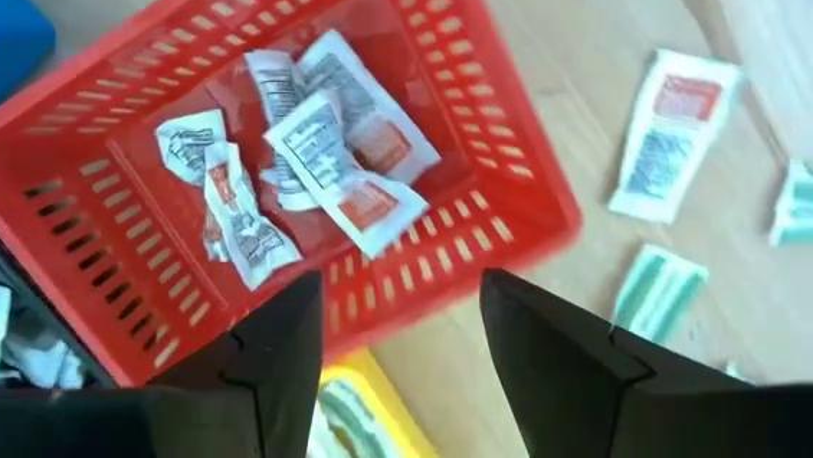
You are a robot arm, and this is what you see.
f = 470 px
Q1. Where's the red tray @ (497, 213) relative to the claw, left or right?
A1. right

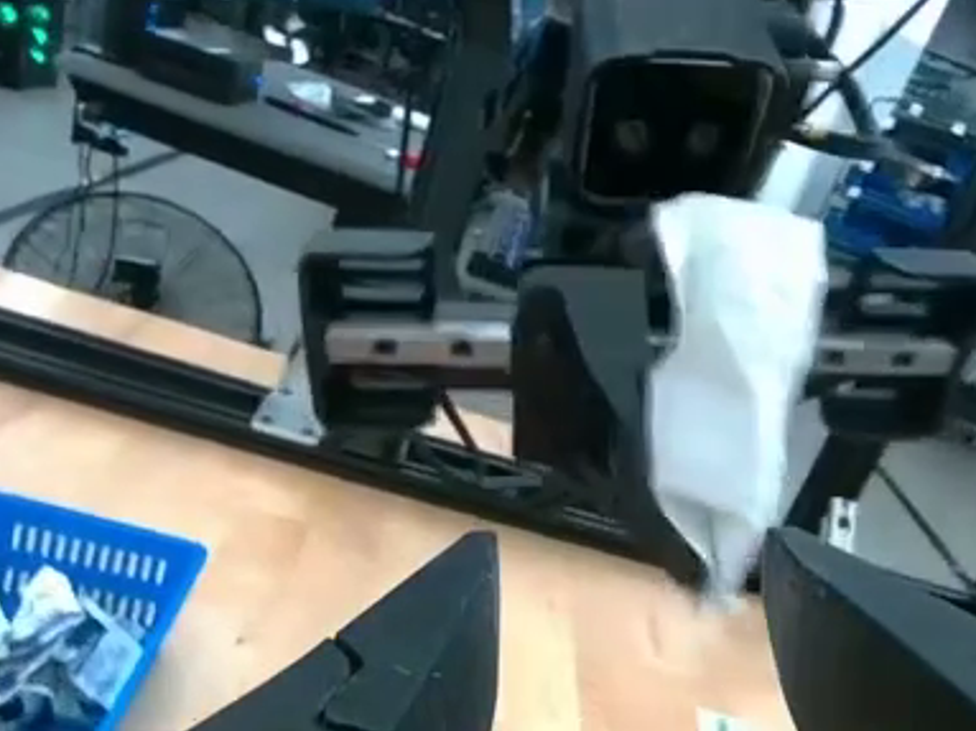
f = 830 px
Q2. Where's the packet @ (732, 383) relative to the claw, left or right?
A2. right

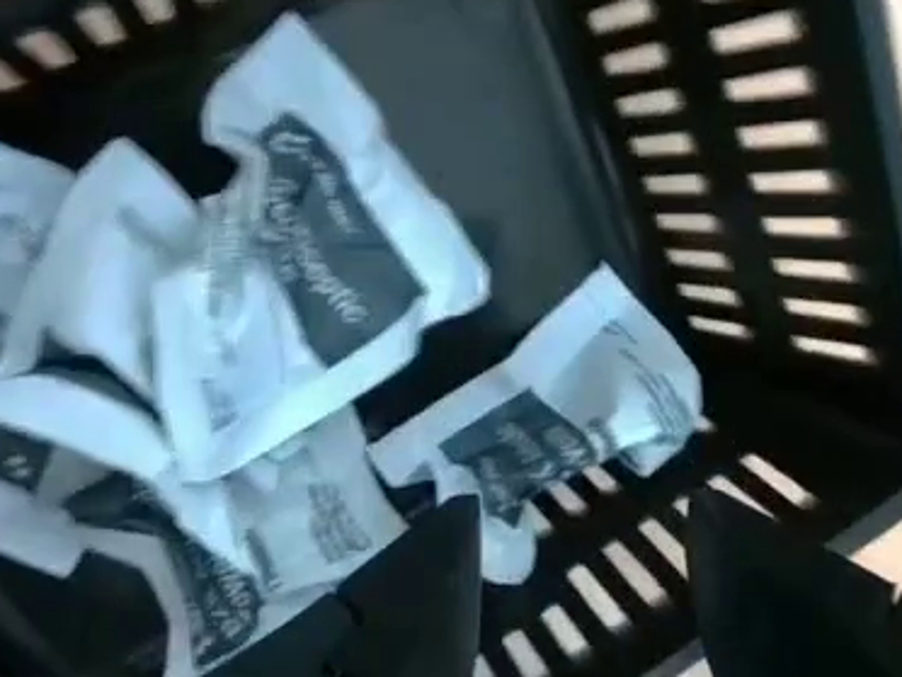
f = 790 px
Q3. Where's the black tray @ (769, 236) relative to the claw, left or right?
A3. right

